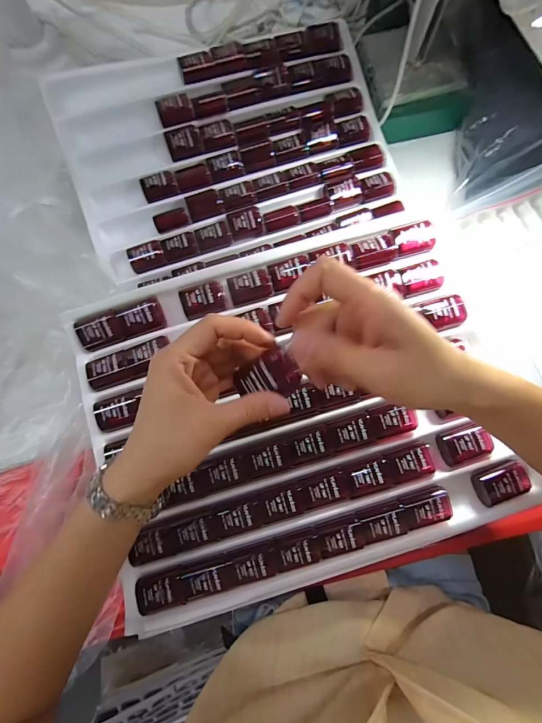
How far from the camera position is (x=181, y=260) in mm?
425

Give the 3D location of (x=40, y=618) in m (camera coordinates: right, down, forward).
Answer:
(-0.148, 0.166, 0.197)

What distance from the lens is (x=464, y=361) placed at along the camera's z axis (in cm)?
18.2

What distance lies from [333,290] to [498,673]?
309 mm

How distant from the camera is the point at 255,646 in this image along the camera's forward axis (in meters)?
0.275

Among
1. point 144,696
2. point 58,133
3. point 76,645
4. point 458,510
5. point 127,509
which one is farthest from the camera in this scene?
point 144,696

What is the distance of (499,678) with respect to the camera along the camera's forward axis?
21.8 centimetres

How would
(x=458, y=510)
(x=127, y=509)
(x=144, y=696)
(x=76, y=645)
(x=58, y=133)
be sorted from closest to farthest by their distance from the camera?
(x=127, y=509) → (x=76, y=645) → (x=458, y=510) → (x=58, y=133) → (x=144, y=696)

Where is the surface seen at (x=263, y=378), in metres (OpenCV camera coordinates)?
(-0.004, 0.013, 0.208)

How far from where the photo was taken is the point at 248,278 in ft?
1.096

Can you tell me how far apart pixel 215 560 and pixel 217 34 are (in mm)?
685

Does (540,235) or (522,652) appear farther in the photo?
(540,235)

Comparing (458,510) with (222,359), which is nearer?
(222,359)

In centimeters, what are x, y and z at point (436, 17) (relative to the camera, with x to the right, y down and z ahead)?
(19.1, -38.8, 42.5)

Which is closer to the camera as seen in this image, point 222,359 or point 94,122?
point 222,359

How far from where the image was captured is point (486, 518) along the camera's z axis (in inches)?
11.13

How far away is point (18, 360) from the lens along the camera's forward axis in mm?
426

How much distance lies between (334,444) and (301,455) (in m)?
0.031

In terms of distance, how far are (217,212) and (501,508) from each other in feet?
1.447

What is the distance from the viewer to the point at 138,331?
33.3cm

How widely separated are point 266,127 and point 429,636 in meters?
0.584

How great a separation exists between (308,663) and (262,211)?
1.568 ft

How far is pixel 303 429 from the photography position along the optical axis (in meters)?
0.294
